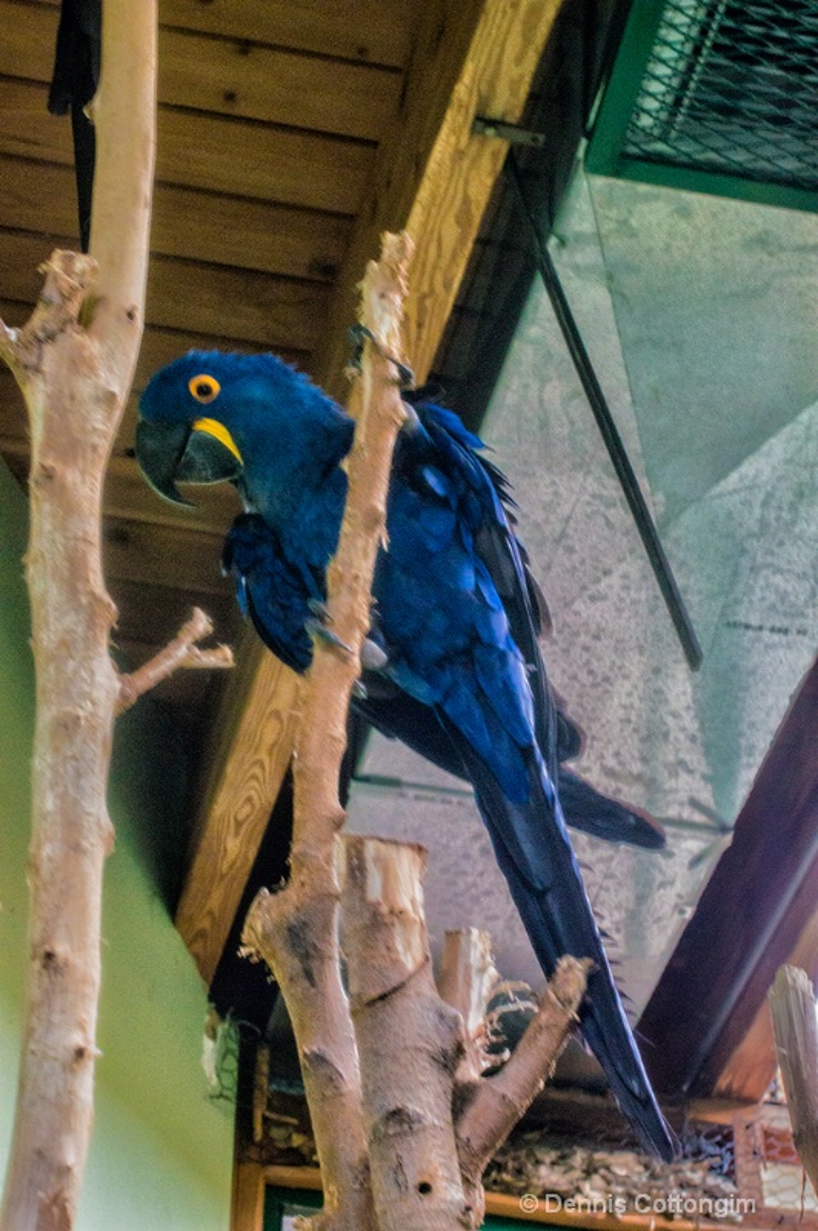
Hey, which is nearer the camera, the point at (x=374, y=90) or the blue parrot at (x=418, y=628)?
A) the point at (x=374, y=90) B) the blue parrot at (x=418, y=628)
B
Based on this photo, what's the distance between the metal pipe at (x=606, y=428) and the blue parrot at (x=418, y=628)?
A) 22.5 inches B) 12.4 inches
B
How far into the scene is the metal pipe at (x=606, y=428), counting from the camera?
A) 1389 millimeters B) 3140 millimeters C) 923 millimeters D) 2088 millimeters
D
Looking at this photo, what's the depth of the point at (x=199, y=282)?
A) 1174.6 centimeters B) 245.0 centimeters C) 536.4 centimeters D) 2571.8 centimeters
B
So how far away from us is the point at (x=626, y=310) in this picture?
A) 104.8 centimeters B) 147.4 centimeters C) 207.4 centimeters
C
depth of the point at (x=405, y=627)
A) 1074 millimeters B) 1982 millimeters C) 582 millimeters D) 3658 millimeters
B
